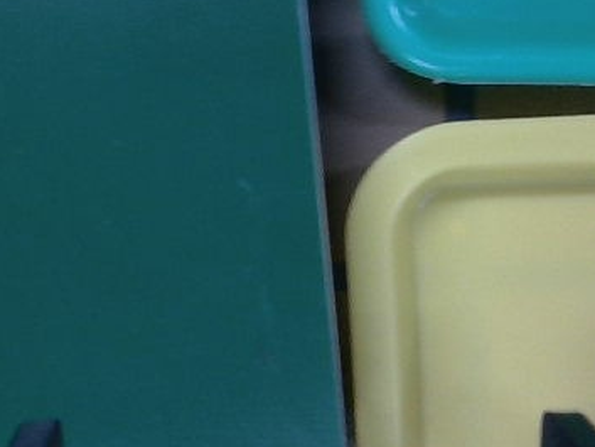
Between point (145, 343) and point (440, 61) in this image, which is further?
point (440, 61)

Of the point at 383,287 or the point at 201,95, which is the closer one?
the point at 201,95

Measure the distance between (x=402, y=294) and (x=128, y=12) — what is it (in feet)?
0.408

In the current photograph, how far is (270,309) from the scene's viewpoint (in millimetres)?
210

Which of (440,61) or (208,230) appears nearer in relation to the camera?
(208,230)

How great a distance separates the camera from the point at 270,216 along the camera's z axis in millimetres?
205

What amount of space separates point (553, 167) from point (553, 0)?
5.8 cm

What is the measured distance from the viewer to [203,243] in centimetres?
20.7

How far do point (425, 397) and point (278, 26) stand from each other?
15.0 cm

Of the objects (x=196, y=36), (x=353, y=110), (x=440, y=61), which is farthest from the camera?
(x=353, y=110)

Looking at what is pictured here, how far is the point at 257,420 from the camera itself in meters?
0.216

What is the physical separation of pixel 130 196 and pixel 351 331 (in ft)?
0.295

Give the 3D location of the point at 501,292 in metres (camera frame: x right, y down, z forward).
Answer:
(0.070, 0.023, 0.276)

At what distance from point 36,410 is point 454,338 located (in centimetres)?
14.2

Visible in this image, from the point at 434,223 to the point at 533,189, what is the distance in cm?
3.5

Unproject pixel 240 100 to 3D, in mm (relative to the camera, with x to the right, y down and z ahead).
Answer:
(-15, -32, 199)

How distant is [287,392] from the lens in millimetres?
214

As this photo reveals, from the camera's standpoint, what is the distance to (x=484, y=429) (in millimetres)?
286

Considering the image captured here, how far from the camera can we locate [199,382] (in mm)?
214

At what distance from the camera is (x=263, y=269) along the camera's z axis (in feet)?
0.681

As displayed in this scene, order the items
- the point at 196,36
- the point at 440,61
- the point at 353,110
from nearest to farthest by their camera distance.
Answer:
1. the point at 196,36
2. the point at 440,61
3. the point at 353,110

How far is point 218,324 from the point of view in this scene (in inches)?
8.30

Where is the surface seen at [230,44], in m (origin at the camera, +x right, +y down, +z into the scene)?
(-0.017, -0.046, 0.196)
